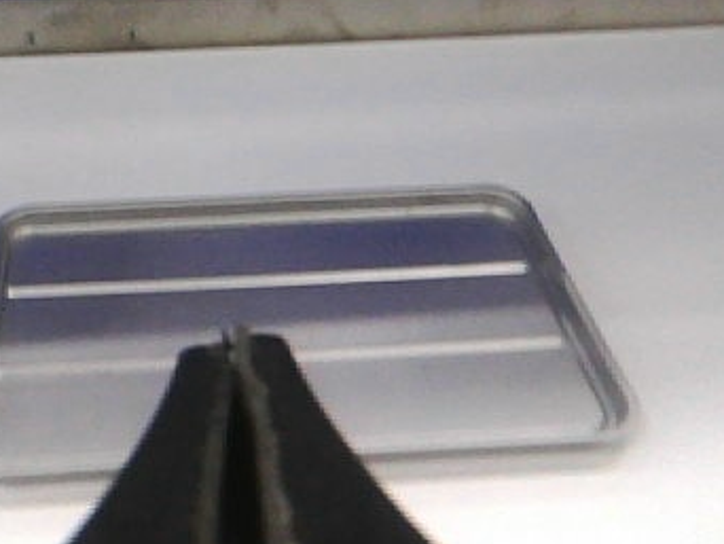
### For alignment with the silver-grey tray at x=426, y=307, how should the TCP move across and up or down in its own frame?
right by 0.079 m; down by 0.140 m

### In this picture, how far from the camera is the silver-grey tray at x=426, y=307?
approximately 0.417 m

